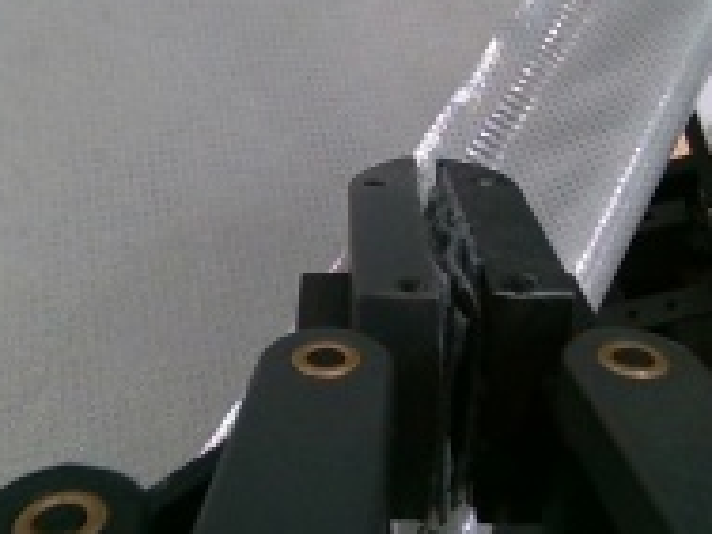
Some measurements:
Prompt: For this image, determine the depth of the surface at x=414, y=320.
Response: 8 centimeters

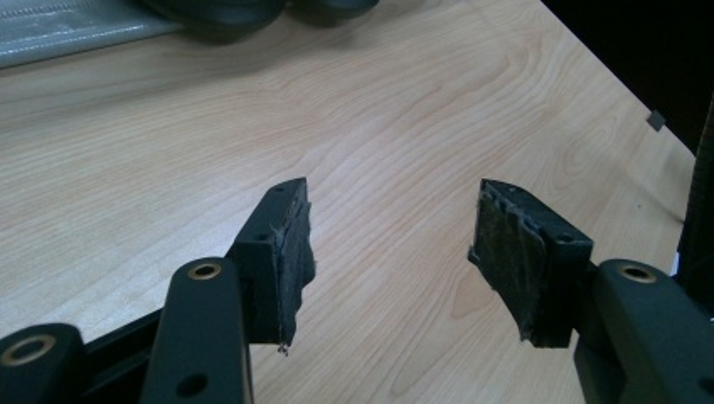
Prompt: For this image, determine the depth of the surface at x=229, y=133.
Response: 21 centimeters

